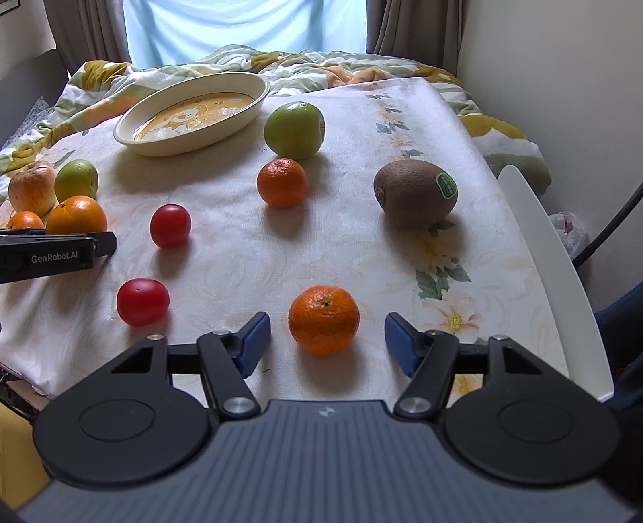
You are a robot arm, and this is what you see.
(1) Quick one: depth of pixel [200, 236] (m)?
Solution: Around 0.203 metres
(2) What's the camera depth reading for pixel [560, 189] (m)?
Solution: Around 0.601 metres
(3) What is the distance between the camera and the kiwi seen at [416, 194] (m)?
Solution: Around 0.184 metres
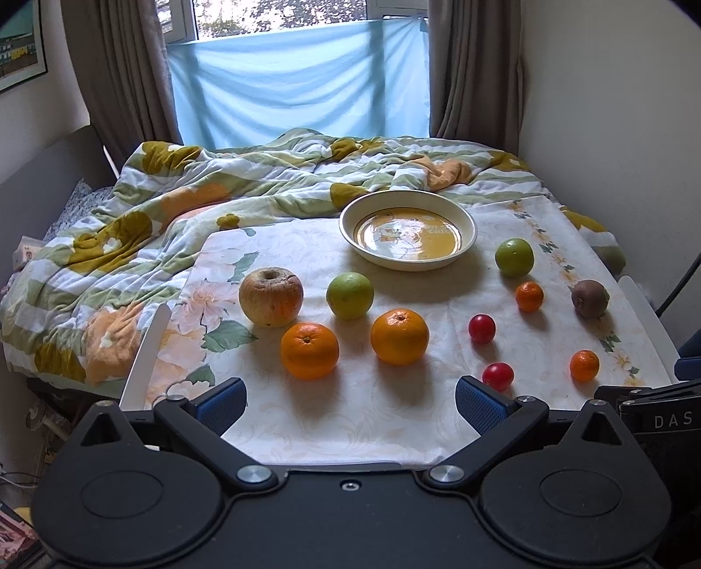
(4) Quick one: depth of the rumpled flowered quilt seen at [132, 219] (m)?
Solution: Around 0.848 metres
(5) What's the camera depth reading for the cream bowl seen at [468, 219] (m)?
Solution: Around 0.449 metres
(6) What is the distance between the camera and the wrinkled apple seen at [270, 296] (m)?
Solution: Around 0.323 metres
